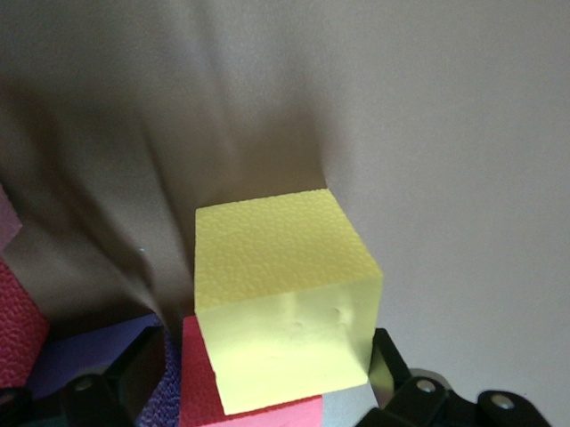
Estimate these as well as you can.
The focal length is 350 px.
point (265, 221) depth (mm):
139
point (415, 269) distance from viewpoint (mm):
201
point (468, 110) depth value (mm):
152
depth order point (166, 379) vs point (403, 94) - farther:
point (166, 379)
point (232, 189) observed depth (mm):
149
